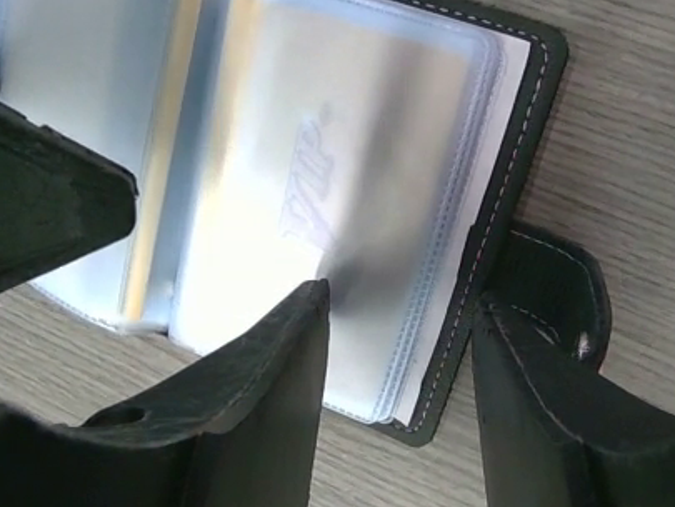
Give me the range from the camera to point [15, 401].
21.8 cm

Looking at this photo, would you say point [84, 100] is nearer to the camera than point [529, 35]? Yes or no?
no

What's the range from the camera to the card holder at [532, 110]?
12.8 cm

Depth reading at point [350, 321]?
15.4 cm

What's the range from the camera to point [427, 426]?
15.9 cm

What's the range from the camera to point [564, 167]?
13.3 cm

If I'm looking through this camera, how far away is point [465, 396]?
15.7 cm

